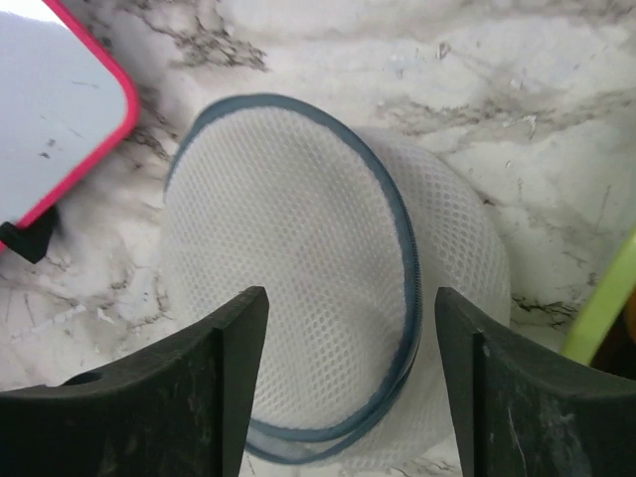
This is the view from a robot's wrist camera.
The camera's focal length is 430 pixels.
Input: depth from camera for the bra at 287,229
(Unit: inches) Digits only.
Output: 8.0
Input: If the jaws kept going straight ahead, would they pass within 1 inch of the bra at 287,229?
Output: no
